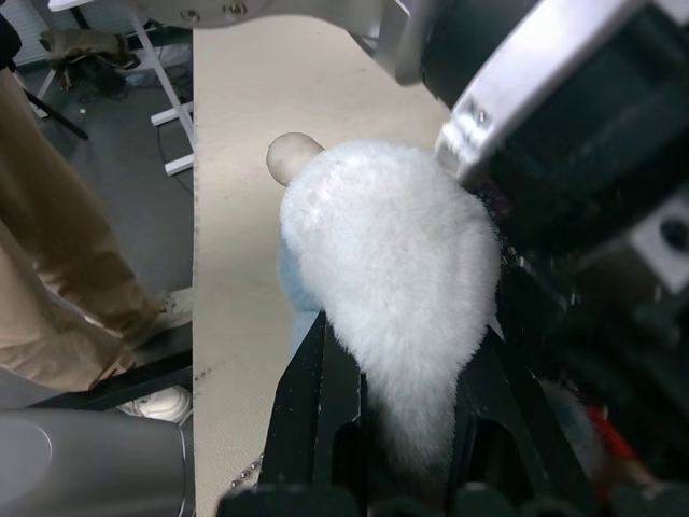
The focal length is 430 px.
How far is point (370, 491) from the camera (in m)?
0.07
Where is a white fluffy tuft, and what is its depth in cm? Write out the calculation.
Location: (394, 281)
Edge pixels: (337, 334), (498, 255)
Size in the image = sqrt((498 - 337)**2 + (334 - 255)**2) = 179 px
Real size ~ 2.9 cm
Distance from the camera = focal length * real size / size in the image = 430 * 2.9 / 179 = 7.0 cm
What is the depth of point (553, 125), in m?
0.06
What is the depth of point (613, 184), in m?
0.06
